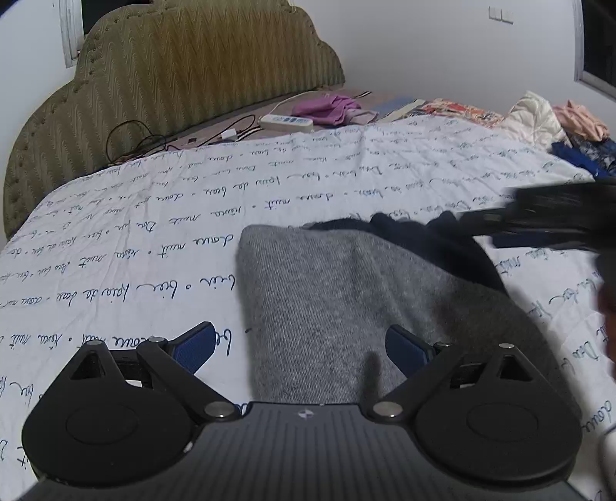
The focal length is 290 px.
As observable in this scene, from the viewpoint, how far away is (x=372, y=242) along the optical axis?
22.9 cm

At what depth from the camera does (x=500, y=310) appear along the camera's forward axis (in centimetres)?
16.9

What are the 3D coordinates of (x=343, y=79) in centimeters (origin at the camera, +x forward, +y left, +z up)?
(183.8, -29.5, 133.4)

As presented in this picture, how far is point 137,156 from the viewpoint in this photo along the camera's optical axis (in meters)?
0.781

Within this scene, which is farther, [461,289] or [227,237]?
[227,237]

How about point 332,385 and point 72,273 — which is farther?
point 72,273

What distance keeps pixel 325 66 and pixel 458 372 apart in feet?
6.561

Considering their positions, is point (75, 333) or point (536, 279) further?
point (536, 279)

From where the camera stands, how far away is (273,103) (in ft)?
4.205

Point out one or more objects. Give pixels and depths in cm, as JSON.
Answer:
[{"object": "bed", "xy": [135, 250], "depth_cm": 31.6}]

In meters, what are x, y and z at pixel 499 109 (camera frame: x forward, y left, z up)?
(1.377, -1.292, 0.981)

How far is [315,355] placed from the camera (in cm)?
16.3

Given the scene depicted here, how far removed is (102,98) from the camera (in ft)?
2.074

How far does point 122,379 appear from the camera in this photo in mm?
64

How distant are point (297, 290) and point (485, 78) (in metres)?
2.027

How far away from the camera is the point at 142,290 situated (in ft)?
0.866

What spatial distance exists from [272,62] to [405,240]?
1400 millimetres

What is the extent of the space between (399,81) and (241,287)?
6.649 feet
